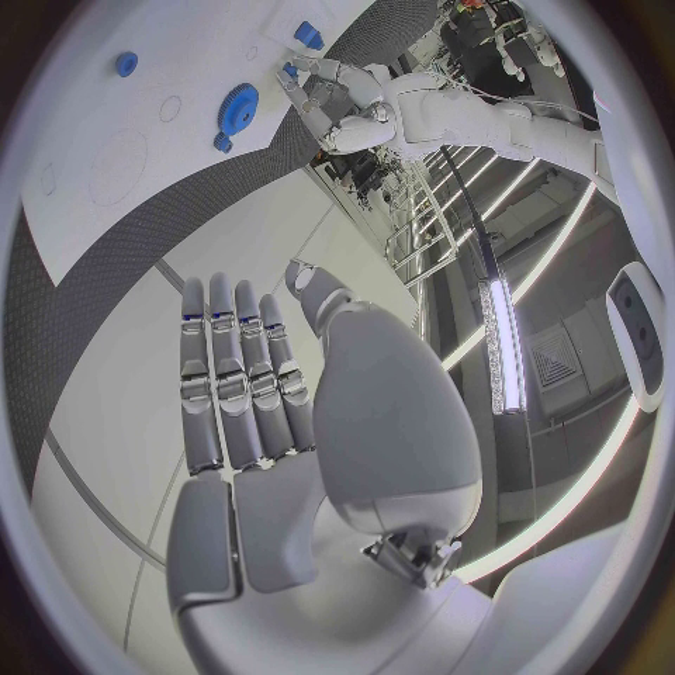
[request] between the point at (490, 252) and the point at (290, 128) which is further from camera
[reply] the point at (490, 252)
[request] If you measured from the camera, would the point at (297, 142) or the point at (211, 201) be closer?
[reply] the point at (211, 201)
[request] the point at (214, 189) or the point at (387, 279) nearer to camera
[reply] the point at (214, 189)
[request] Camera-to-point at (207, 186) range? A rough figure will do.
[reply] about 0.22 m
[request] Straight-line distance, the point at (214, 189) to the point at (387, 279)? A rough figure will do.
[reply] about 1.14 m
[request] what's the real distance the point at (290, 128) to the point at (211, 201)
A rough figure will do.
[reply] about 0.20 m
